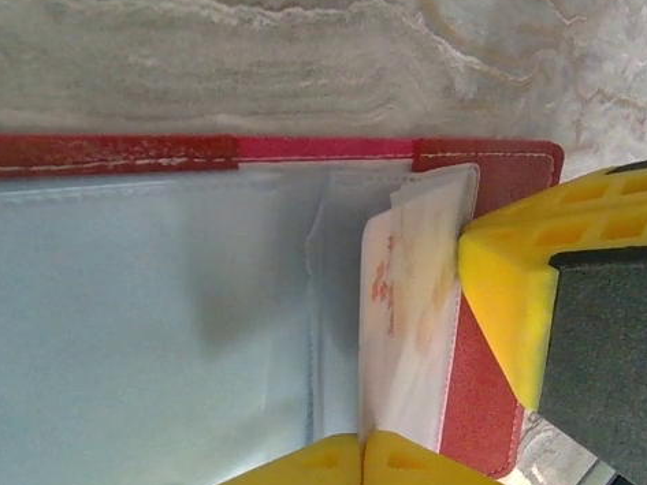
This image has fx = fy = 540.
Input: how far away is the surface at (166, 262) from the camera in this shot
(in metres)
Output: I'd estimate 0.084m.
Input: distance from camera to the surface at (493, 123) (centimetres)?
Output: It's about 13.1cm away.
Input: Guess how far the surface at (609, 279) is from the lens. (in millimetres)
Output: Its depth is about 84mm.
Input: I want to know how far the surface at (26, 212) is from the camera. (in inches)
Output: Roughly 2.7in from the viewpoint.
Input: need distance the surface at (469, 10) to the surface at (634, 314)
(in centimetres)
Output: About 7.1cm, straight-line.
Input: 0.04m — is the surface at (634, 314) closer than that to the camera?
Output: no
